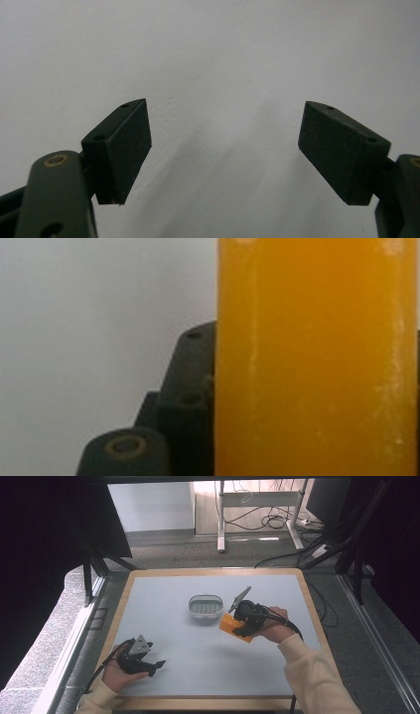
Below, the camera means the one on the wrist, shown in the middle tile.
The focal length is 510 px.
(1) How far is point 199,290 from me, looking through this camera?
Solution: Point 199,290 appears at a camera distance of 8.8 inches.
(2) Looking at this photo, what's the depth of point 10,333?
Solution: Point 10,333 is at a depth of 8.8 inches.
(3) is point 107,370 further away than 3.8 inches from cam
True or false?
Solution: true
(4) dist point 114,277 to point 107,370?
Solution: The 3D distance between point 114,277 and point 107,370 comes to 1.6 inches.
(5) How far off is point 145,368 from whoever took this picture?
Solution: Point 145,368 has a depth from the camera of 8.7 inches.
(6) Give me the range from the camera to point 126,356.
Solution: Judging by eye, point 126,356 is 8.7 inches from the camera.
